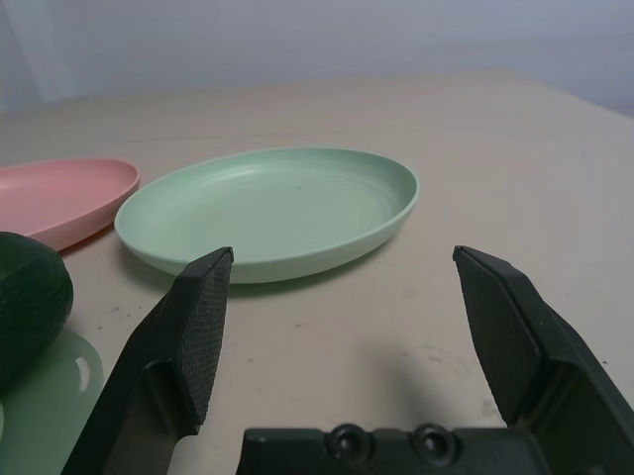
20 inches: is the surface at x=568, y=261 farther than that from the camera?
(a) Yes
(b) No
(b) No
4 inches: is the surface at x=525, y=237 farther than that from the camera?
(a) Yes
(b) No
(a) Yes
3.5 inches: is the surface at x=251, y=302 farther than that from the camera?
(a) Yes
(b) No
(a) Yes
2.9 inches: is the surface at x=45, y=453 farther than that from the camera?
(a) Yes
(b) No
(a) Yes
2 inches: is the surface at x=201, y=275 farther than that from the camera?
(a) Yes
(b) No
(a) Yes
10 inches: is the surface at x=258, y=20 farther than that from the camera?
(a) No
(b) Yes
(b) Yes
